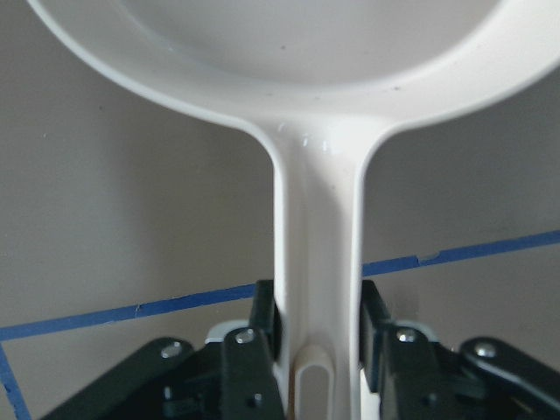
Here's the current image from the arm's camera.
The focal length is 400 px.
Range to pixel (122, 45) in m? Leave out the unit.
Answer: 0.157
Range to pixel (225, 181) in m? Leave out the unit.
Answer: 0.241
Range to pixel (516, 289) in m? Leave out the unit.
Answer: 0.281
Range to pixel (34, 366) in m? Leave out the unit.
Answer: 0.258
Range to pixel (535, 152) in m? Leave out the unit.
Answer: 0.259
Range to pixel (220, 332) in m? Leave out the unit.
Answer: 0.116
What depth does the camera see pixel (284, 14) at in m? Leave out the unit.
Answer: 0.180
